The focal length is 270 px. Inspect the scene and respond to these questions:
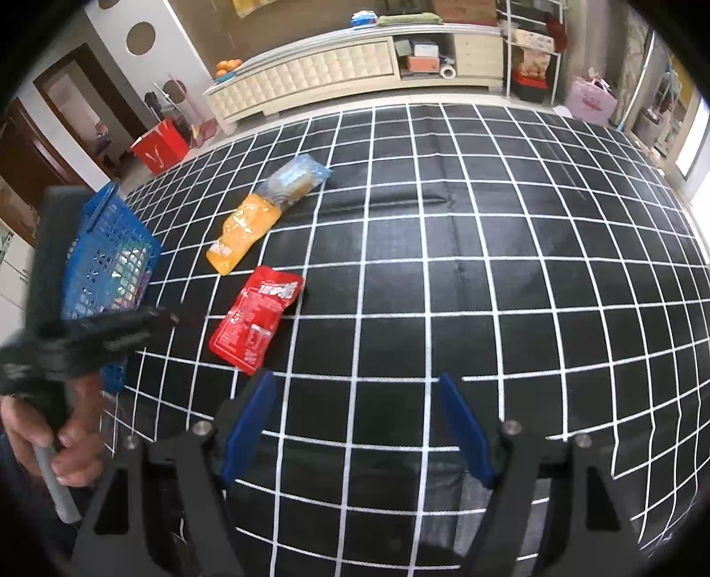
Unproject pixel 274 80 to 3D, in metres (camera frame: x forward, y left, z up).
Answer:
(1.106, 0.467, 1.256)

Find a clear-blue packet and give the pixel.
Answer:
[295,180]

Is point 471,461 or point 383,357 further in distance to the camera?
point 383,357

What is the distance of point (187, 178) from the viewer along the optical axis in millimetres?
399

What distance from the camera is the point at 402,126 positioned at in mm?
306

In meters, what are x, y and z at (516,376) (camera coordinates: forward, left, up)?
(0.159, -0.111, -0.052)

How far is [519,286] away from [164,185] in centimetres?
62.6

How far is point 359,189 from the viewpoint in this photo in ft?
0.87

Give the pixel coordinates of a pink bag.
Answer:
(592, 100)

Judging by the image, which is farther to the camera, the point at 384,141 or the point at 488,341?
the point at 384,141

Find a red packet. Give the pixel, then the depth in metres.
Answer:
[257, 320], 0.215 metres

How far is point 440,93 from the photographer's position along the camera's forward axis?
1.11 m

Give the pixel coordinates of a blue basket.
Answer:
(106, 262)

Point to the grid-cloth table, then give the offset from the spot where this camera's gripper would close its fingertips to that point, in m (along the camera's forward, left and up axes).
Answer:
[487,266], offset (0.069, -0.104, 0.064)

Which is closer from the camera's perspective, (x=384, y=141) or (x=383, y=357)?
(x=383, y=357)

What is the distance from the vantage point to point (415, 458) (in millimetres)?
154

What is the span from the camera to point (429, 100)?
109.0 cm

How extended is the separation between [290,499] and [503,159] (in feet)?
1.26

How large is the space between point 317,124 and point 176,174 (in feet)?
1.07

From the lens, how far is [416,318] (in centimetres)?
19.5

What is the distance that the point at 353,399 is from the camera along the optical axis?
181 mm

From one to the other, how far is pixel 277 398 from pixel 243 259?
147mm

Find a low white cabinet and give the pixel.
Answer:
[337, 67]
